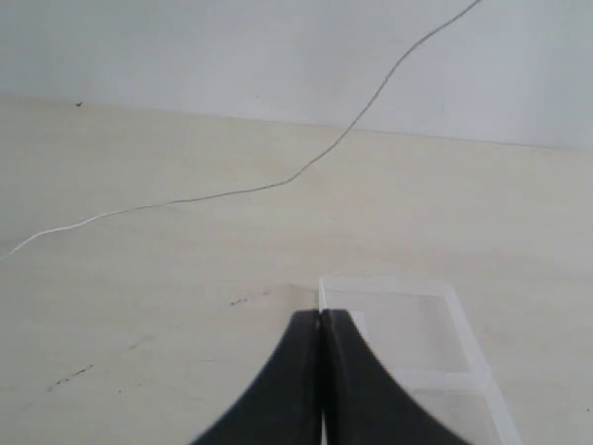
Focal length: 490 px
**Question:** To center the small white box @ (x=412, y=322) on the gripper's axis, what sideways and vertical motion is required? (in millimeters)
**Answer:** 74 mm right, 140 mm down.

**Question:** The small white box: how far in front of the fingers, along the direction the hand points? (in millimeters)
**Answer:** About 227 mm.

